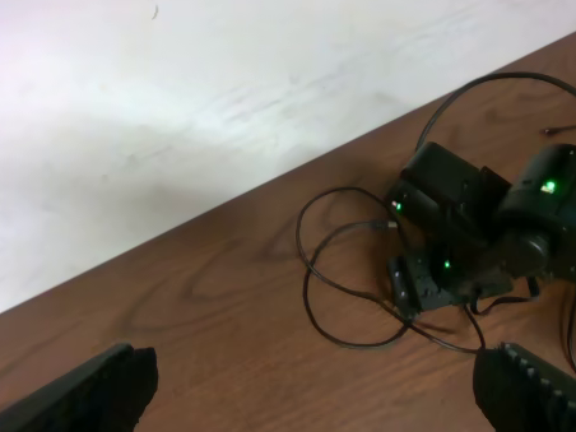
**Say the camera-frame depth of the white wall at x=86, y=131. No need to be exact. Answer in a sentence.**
Measured from the camera, the white wall at x=86, y=131 is 421 millimeters away.

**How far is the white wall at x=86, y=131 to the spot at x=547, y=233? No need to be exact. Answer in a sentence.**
The 3D distance between the white wall at x=86, y=131 and the spot at x=547, y=233 comes to 411 millimeters.

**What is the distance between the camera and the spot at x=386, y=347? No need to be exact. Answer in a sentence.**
The camera depth at the spot at x=386, y=347 is 485 millimeters.

